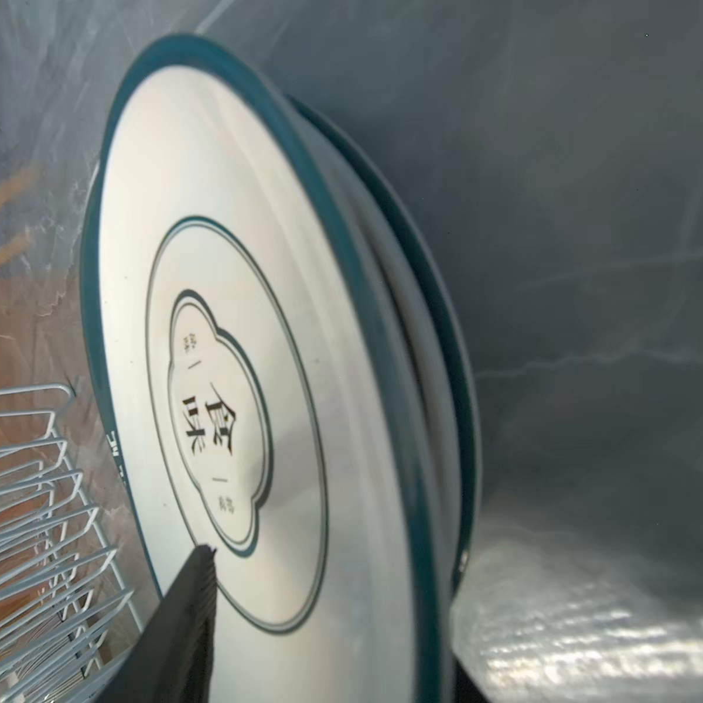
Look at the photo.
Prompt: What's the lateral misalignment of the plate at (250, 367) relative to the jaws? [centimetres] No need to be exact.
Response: Left 1 centimetre

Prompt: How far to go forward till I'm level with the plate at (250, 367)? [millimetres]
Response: About 31 millimetres

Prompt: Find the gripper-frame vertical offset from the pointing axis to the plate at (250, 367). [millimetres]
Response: Up 33 millimetres

